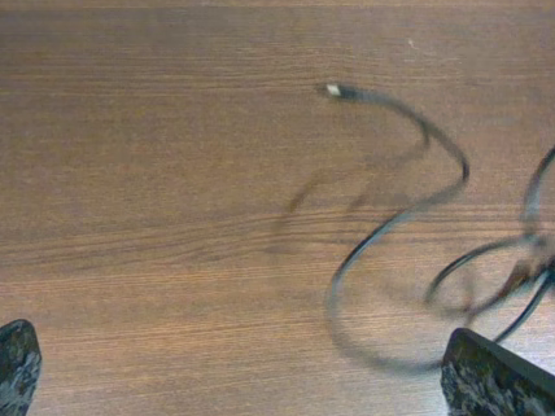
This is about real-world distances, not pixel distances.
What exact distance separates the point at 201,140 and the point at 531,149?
359 millimetres

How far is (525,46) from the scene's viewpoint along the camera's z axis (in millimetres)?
509

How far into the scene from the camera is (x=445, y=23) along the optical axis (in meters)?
0.50

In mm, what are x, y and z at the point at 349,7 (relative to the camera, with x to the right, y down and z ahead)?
(82, -230, 481)

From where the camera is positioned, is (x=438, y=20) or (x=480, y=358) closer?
(x=480, y=358)

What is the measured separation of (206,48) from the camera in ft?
1.44

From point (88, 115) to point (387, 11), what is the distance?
0.35 meters

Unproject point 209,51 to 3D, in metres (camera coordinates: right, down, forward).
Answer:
(-0.073, -0.167, 0.440)

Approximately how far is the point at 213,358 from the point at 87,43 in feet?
1.11

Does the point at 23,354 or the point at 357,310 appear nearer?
the point at 23,354

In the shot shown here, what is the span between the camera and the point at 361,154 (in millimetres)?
442

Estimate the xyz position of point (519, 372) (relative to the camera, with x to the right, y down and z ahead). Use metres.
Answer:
(0.042, 0.029, 0.076)

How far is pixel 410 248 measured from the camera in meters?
0.43

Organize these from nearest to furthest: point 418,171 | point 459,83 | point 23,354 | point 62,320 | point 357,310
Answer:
point 23,354, point 62,320, point 357,310, point 418,171, point 459,83

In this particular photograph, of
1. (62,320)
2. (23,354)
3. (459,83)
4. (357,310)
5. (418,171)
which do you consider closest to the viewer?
(23,354)

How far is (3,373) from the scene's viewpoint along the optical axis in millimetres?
77

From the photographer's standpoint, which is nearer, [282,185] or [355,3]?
[282,185]

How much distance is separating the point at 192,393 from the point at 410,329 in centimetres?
20.9

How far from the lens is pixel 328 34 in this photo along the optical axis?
0.47 meters

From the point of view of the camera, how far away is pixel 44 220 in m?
0.37

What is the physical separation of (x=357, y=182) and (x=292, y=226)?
0.08 metres

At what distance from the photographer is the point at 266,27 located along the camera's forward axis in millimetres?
458

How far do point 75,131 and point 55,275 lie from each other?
0.14 m
